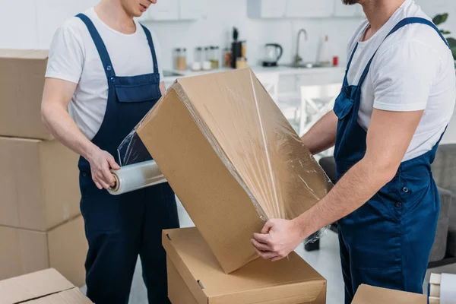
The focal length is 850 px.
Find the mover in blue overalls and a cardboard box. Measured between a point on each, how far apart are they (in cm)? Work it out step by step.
Mover in blue overalls: pixel (386, 204), depth: about 275.3 cm
Cardboard box: pixel (230, 159), depth: about 256.7 cm
Gap in the image plane: about 52.4 cm
Depth gap = 275.3 - 256.7 = 18.6 cm
Straight-line distance = sqrt(gap in the image plane^2 + depth gap^2) = sqrt(52.4^2 + 18.6^2) = 55.6 cm
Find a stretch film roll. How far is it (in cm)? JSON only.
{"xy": [136, 177], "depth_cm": 292.1}
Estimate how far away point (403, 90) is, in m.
2.506
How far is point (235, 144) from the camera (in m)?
2.633
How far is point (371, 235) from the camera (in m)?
2.780
